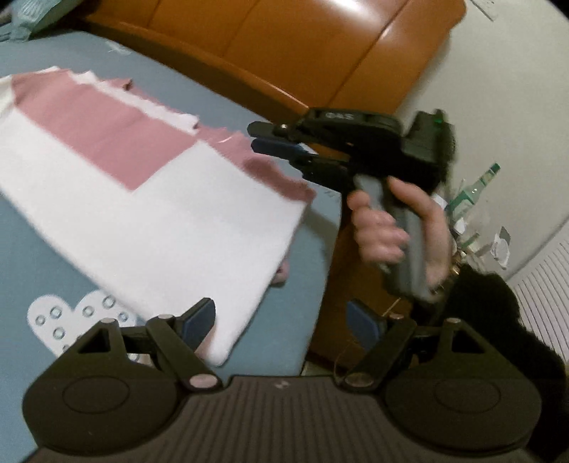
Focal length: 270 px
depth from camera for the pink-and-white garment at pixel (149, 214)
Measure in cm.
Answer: About 19.0 cm
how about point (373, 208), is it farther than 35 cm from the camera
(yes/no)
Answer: No
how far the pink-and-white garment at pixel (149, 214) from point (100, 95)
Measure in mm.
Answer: About 224 mm
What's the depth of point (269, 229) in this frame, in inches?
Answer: About 9.6 in
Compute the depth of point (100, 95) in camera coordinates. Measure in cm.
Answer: About 24.7 cm
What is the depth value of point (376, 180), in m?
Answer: About 0.207 m
